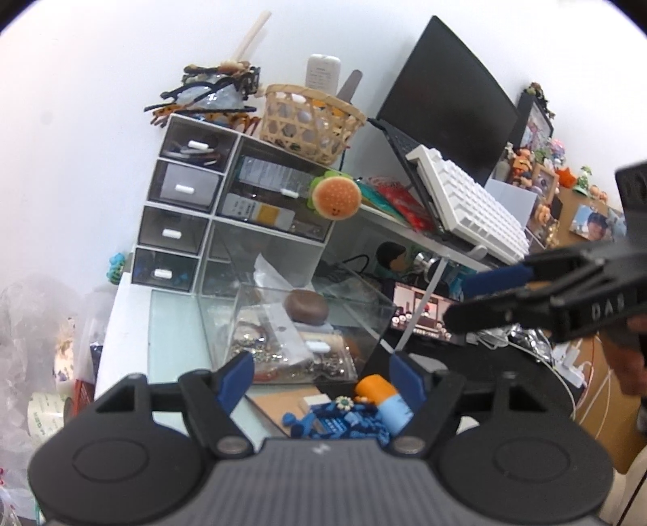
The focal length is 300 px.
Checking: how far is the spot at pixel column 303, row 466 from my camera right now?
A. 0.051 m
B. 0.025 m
A
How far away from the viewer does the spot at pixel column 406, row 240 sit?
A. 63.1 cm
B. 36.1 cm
A
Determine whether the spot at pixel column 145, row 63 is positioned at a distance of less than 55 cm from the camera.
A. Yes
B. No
A
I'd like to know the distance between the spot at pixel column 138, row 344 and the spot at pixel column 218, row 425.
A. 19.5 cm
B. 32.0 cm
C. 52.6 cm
A
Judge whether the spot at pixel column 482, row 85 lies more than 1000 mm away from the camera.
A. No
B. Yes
A
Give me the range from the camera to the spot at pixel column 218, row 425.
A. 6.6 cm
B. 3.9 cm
A
